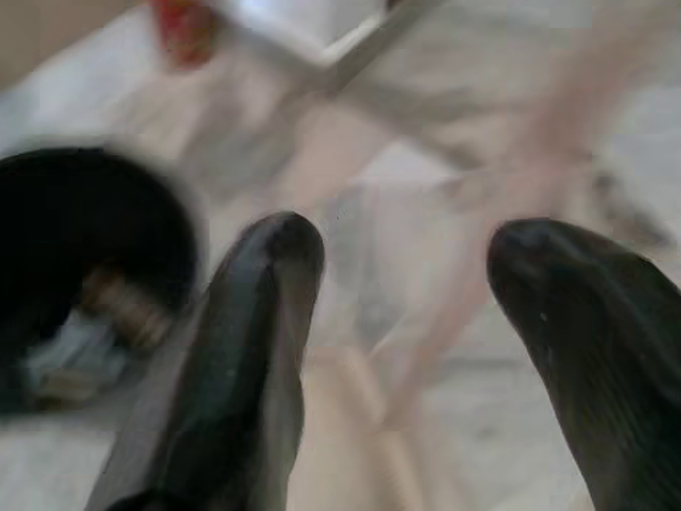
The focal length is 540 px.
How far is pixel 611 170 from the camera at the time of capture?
939mm

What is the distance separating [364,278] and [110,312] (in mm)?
365

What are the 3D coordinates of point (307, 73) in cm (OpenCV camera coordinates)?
(-6.0, -32.9, 95.7)

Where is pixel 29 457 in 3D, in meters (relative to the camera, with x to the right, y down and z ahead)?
(-0.396, 0.257, 0.685)

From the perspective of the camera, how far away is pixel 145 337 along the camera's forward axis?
0.700 meters

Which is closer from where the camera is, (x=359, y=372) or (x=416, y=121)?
(x=359, y=372)

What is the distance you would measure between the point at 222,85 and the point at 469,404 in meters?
0.703

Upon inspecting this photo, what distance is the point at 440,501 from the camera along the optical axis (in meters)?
0.698

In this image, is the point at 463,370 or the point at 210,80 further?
the point at 210,80

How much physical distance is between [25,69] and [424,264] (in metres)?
0.804

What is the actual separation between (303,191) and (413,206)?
0.607ft

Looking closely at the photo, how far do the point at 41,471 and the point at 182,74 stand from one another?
2.286ft

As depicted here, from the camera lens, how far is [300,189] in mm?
891

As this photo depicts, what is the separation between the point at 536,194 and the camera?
0.909m

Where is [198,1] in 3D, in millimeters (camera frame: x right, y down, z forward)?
(-247, -439, 907)

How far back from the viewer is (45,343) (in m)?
0.714

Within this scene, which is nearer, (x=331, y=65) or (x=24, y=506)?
(x=24, y=506)

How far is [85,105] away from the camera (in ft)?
3.109

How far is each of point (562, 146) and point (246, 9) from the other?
2.048 feet

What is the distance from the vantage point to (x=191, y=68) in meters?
1.001

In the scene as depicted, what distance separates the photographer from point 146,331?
2.296 ft
